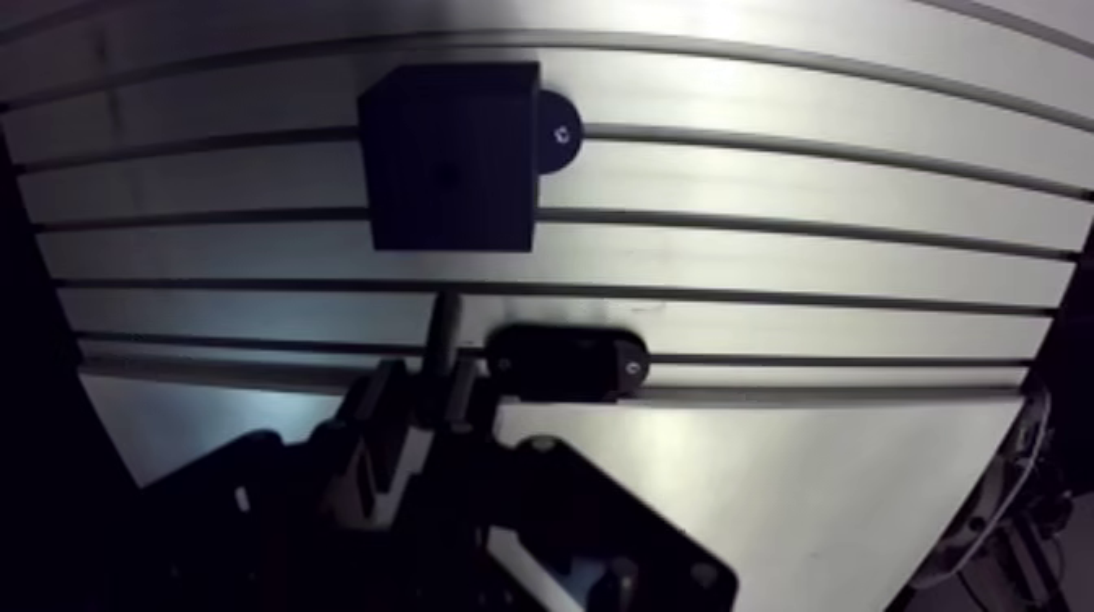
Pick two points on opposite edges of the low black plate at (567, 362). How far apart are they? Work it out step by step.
Real size ~ 5.0 cm
Edges: (566, 324), (566, 401)
Size in the image = 401 - 324 = 77 px
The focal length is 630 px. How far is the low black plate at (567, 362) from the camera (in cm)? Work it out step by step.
Distance from the camera = focal length * real size / size in the image = 630 * 5.0 / 77 = 40.9 cm
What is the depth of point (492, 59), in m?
0.298
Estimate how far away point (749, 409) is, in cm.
41.1
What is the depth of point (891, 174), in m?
0.319
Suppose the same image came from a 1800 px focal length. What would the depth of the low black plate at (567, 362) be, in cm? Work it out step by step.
Distance from the camera = focal length * real size / size in the image = 1800 * 5.0 / 77 = 116.9 cm
